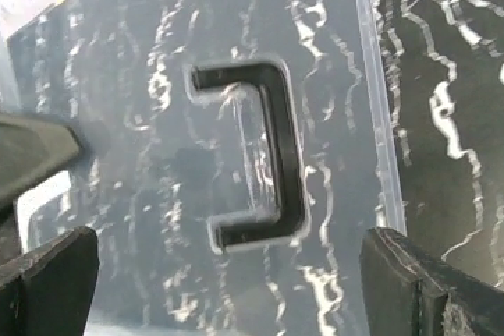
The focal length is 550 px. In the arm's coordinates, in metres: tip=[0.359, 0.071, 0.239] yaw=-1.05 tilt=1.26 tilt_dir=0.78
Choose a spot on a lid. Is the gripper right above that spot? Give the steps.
Lid: pixel (197, 31)
Going straight down, the gripper lands at: (468, 289)
Offset right in the picture: about -0.052 m
Offset up in the picture: about 0.102 m
Picture right, in the arm's axes = (cos(yaw), sin(yaw)) = (cos(-1.05), sin(-1.05)) = (0.498, -0.867)
Picture up, in the arm's axes = (-sin(yaw), cos(yaw)) = (0.867, 0.498)
Move = offset right * picture right + offset up * picture up = -0.052 * (0.498, -0.867) + 0.102 * (0.867, 0.498) = (0.063, 0.096) m
Goal = tip + move = (0.359, 0.071) + (0.063, 0.096) = (0.422, 0.167) m
Length of the move = sqrt(0.063^2 + 0.096^2) = 0.115 m
Lined up (within 0.02 m)? 0.115 >= 0.02, so no
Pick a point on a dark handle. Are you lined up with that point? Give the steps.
Dark handle: pixel (262, 75)
Going straight down, the gripper lands at: (468, 289)
Offset right in the picture: about -0.033 m
Offset up in the picture: about 0.083 m
Picture right, in the arm's axes = (cos(yaw), sin(yaw)) = (cos(-1.05), sin(-1.05)) = (0.498, -0.867)
Picture up, in the arm's axes = (-sin(yaw), cos(yaw)) = (0.867, 0.498)
Move = offset right * picture right + offset up * picture up = -0.033 * (0.498, -0.867) + 0.083 * (0.867, 0.498) = (0.056, 0.070) m
Goal = tip + move = (0.359, 0.071) + (0.056, 0.070) = (0.415, 0.141) m
Length of the move = sqrt(0.056^2 + 0.070^2) = 0.090 m
Lined up (within 0.02 m)? 0.090 >= 0.02, so no
